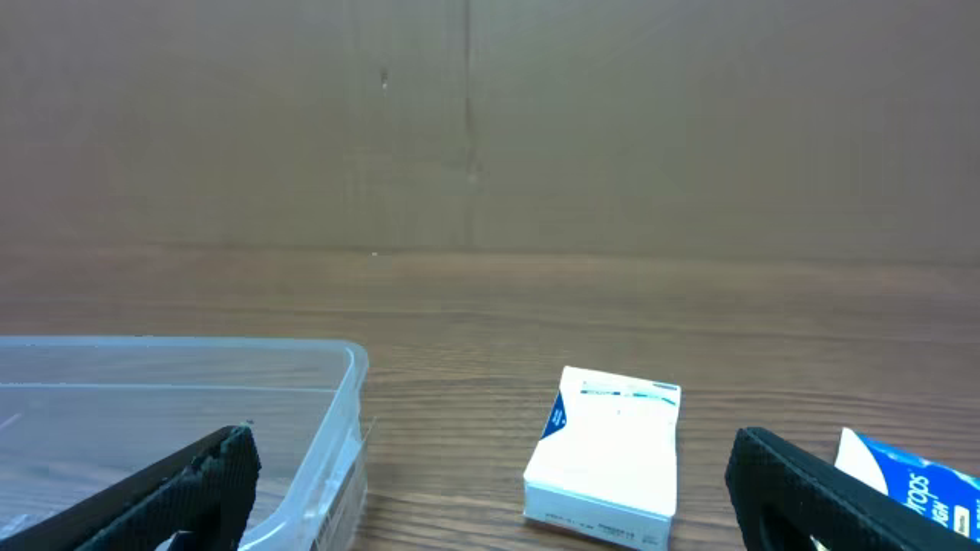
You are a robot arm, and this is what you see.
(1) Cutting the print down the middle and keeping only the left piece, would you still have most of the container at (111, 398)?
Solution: yes
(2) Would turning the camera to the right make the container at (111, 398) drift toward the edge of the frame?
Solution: yes
